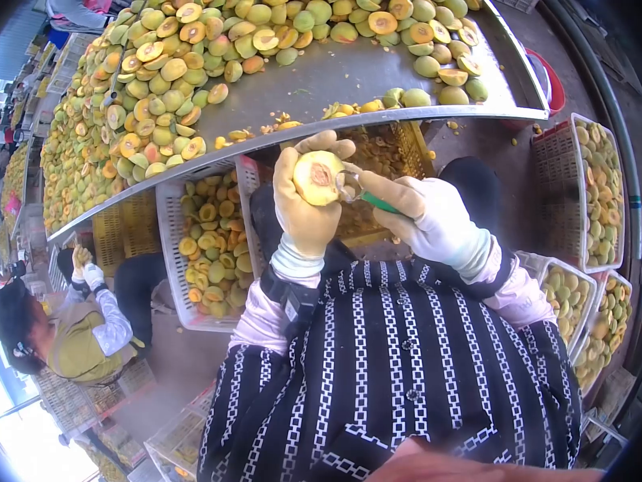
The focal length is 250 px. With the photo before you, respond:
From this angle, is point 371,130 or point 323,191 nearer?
point 323,191

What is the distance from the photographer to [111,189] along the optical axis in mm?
567

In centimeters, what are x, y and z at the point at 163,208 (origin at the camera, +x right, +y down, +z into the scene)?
(-52.9, -10.9, 70.3)

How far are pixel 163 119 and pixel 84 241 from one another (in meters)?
1.23

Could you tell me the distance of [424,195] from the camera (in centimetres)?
21.9

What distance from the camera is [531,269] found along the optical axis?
1.794 feet

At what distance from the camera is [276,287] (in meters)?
0.29

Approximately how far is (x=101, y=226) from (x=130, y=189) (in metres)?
0.77

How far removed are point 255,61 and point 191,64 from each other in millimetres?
161

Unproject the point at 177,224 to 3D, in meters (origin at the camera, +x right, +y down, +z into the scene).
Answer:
(-0.536, -0.063, 0.805)

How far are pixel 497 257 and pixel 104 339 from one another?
1.01 meters

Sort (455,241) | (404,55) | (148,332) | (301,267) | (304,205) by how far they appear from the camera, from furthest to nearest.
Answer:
(148,332) > (404,55) > (301,267) > (304,205) > (455,241)

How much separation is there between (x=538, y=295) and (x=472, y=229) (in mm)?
149

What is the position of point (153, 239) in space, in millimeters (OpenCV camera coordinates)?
(-842, -6, 1034)

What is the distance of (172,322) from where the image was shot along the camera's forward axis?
1.11 m

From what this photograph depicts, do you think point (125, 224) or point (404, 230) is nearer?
point (404, 230)

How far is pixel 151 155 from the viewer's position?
19.28 inches

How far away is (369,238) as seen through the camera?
0.59 metres

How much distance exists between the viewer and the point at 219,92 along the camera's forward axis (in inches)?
18.29

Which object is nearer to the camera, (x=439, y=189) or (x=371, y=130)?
(x=439, y=189)

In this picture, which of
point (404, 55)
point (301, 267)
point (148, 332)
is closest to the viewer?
point (301, 267)

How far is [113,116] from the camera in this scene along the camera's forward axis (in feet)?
1.32

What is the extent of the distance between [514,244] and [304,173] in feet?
2.84
